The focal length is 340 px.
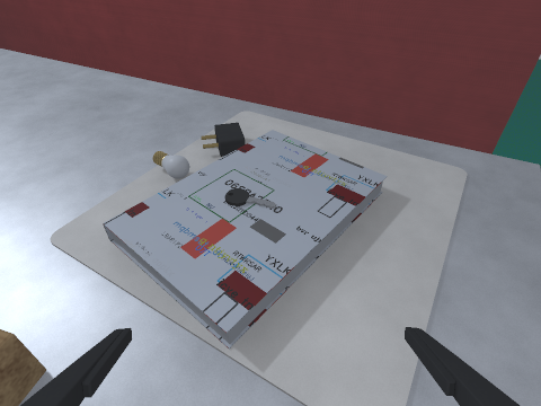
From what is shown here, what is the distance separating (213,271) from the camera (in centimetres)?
21.6

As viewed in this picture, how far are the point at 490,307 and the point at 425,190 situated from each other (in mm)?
123

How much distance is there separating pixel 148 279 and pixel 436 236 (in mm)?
221

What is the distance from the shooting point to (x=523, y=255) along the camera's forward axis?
0.26 m

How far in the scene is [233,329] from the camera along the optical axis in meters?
0.19

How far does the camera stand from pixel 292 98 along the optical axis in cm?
78.0

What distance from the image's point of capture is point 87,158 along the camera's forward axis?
0.36 m

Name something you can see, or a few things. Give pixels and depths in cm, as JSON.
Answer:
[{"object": "plug", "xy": [225, 138], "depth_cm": 34.7}, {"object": "key", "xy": [245, 197], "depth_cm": 26.9}, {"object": "bulb", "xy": [173, 164], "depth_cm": 31.0}, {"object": "book", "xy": [246, 238], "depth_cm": 23.8}]

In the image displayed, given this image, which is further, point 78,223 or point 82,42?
point 82,42

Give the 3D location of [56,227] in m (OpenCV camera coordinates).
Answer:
(-0.176, 0.020, 0.276)

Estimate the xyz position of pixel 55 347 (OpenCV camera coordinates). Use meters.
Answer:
(-0.127, 0.085, 0.198)

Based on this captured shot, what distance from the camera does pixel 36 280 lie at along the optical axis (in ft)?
0.77

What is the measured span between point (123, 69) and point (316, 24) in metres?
0.60

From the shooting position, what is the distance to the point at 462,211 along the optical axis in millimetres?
294

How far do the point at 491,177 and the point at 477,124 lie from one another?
1.206 feet

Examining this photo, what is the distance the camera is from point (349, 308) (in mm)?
217
